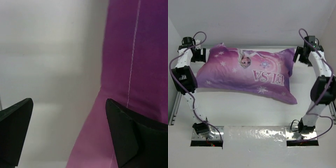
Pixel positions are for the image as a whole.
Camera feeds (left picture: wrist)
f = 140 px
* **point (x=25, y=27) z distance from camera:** 20.4 cm
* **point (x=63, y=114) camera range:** 25.1 cm
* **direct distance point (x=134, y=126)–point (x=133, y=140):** 0.9 cm
